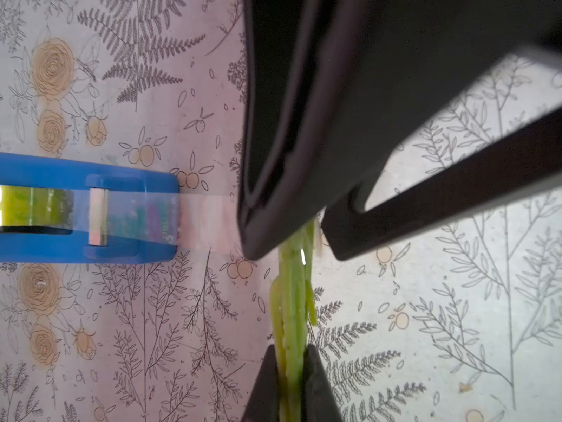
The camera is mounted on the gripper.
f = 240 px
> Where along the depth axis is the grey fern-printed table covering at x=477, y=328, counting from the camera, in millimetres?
The depth of the grey fern-printed table covering at x=477, y=328 is 107 mm.
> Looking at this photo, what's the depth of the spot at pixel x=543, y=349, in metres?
From the lens, the spot at pixel x=543, y=349 is about 0.100 m away.
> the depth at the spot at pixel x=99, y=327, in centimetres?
From the lens, the spot at pixel x=99, y=327 is about 16.5 cm away.
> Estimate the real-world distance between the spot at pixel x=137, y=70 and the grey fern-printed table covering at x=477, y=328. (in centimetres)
The grey fern-printed table covering at x=477, y=328 lies at a distance from the spot at pixel x=137, y=70 of about 23.5 cm.
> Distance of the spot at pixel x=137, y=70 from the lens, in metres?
Seen from the camera, the spot at pixel x=137, y=70 lies at a depth of 0.157 m.
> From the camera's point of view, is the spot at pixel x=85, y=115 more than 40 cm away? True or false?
false
